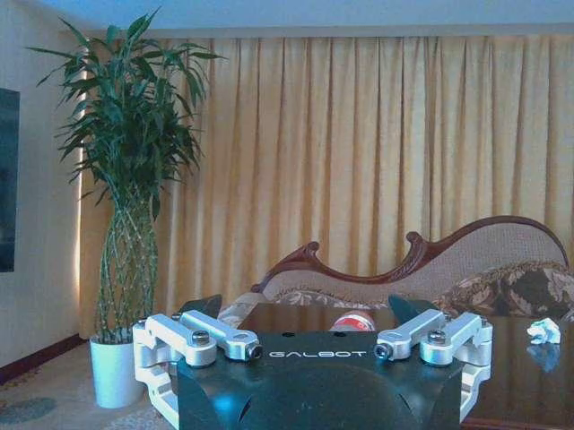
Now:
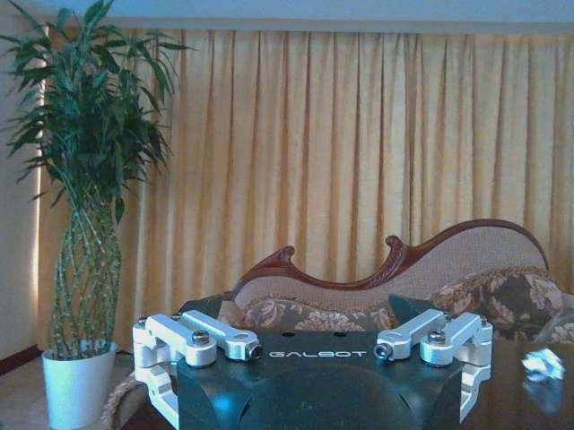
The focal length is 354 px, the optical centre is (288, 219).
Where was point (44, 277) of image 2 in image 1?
[85, 271]
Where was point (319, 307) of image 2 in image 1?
[343, 299]
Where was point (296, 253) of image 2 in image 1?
[320, 249]
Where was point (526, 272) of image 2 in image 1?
[543, 266]
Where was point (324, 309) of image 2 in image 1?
[348, 300]
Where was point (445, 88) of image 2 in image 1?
[464, 89]
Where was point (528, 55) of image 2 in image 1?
[549, 54]
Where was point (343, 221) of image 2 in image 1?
[364, 219]
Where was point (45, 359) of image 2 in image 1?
[92, 344]
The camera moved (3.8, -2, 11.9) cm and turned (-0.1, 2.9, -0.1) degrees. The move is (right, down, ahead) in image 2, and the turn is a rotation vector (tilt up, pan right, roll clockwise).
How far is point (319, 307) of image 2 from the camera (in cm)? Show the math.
Match in image 1: (343, 299)
Lens distortion: small
Without the rotation = (343, 299) rotated by (0.1, -2.9, 0.1) degrees = (325, 298)
Parallax in y = 298 - 307 = -9 px, too small to triangulate
Estimated depth: about 168.5 cm
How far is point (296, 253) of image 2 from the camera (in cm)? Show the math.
Match in image 1: (320, 249)
Lens distortion: small
Without the rotation = (320, 249) rotated by (0.1, -2.9, 0.1) degrees = (302, 248)
Parallax in x = 302 - 296 = 6 px, too small to triangulate
Estimated depth: about 238.2 cm
